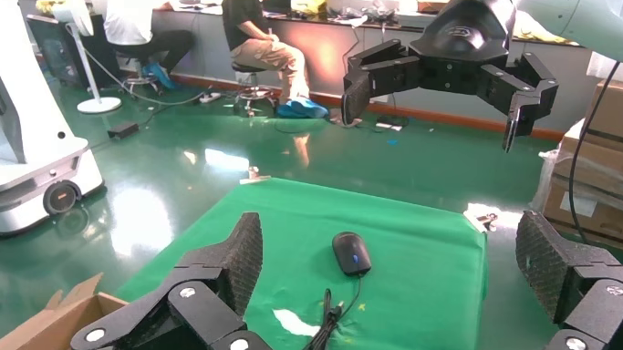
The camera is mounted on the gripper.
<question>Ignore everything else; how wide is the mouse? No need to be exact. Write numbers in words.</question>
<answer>Fifty-six millimetres</answer>
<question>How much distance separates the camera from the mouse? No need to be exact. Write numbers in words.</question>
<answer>Six hundred seventy-seven millimetres</answer>
